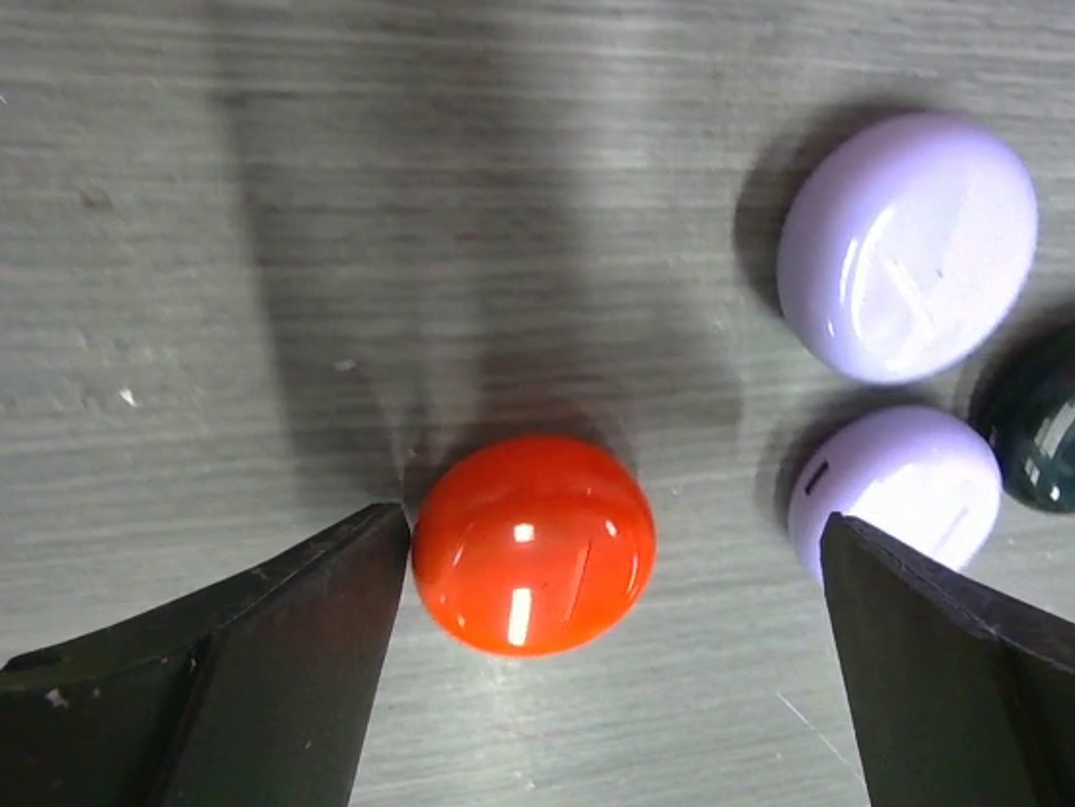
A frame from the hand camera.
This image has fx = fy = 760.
Find the distance between the orange case at (531, 543) and the camera. Tell me briefly.
=> Maybe 138 mm.
Depth of the lavender case at (916, 487) from the viewer? Tell me briefly.
=> Approximately 161 mm.
Quick check: width of the orange case at (531, 543)? Tell me briefly.
=> I'd put it at 46 mm.
